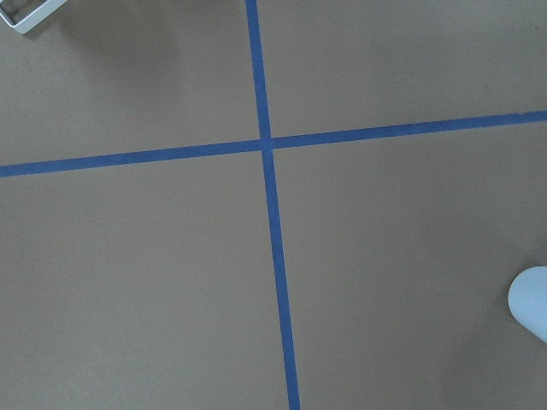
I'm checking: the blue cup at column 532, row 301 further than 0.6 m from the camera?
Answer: No
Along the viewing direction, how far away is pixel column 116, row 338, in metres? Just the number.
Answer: 0.360
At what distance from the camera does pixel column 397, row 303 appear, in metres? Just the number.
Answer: 0.365
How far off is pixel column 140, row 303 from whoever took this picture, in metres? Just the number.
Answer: 0.360
